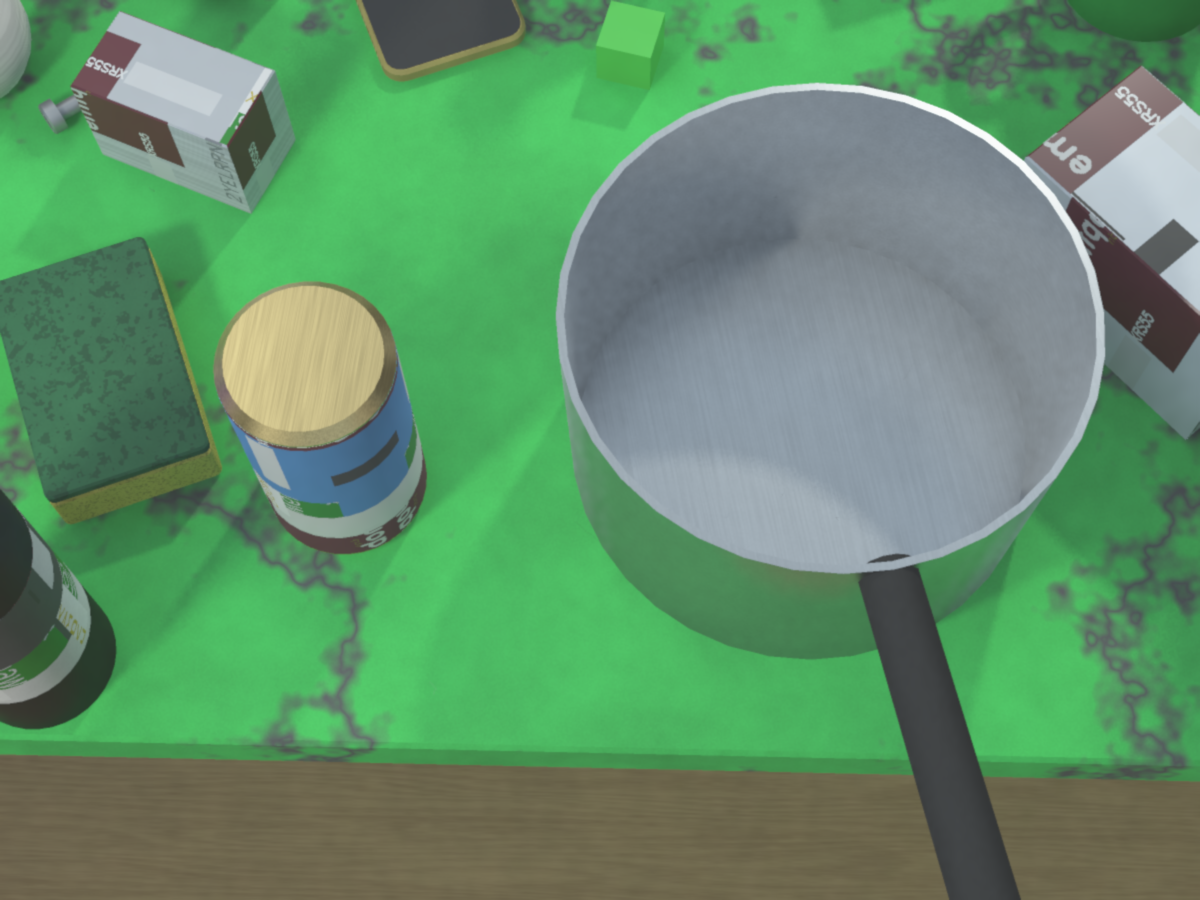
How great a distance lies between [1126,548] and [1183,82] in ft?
0.764

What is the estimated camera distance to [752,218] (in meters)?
0.788

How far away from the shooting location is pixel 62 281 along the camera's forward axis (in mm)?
772

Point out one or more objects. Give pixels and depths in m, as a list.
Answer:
- block (630,45): 0.822 m
- can (323,415): 0.647 m

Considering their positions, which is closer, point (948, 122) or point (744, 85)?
point (948, 122)

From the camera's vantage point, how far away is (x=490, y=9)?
0.851 m

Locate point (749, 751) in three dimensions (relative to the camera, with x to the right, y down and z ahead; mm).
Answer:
(59, 119, 723)

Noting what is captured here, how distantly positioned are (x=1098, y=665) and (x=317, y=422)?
327 millimetres

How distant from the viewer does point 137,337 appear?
76.1 centimetres

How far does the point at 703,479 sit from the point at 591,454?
0.107m

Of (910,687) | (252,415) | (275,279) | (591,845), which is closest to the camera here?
(910,687)

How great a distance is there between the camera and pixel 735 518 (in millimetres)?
757

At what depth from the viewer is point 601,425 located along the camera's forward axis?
30.46 inches

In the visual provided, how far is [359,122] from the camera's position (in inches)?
32.99

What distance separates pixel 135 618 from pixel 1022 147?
44.1 centimetres

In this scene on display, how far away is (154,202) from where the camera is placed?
822 millimetres

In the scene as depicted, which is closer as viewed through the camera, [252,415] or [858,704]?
[252,415]

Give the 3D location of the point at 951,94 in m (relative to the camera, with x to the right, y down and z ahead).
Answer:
(0.161, -0.163, 0.841)
